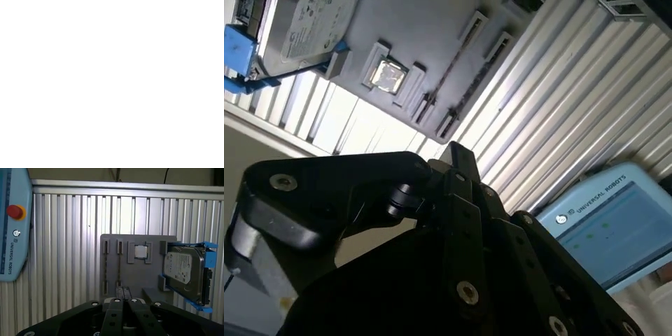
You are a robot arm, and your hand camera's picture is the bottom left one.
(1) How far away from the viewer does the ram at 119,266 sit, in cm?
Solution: 37.0
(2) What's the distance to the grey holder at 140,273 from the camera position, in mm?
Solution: 375
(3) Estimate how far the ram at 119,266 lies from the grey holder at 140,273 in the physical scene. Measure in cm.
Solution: 6.0
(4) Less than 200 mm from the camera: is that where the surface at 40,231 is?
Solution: no
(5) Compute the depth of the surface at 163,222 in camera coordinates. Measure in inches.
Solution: 14.7
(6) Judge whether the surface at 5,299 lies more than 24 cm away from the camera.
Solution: yes
